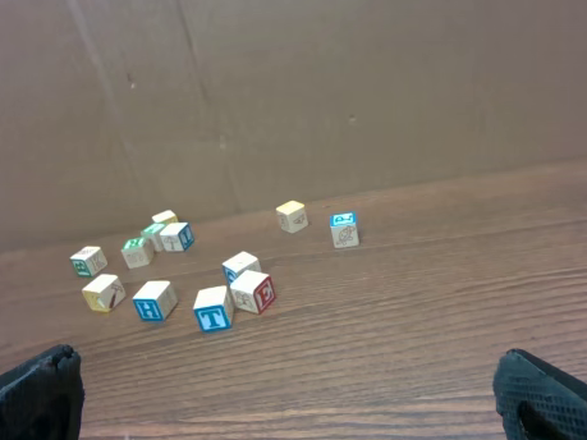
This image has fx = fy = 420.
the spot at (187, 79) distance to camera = 57.5 centimeters
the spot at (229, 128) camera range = 60.2 centimeters
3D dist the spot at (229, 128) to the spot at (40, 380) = 55.0 centimeters
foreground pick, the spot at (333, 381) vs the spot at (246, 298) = the spot at (333, 381)
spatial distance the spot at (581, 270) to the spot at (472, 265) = 9.2 centimeters
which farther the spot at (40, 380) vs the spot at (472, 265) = the spot at (472, 265)
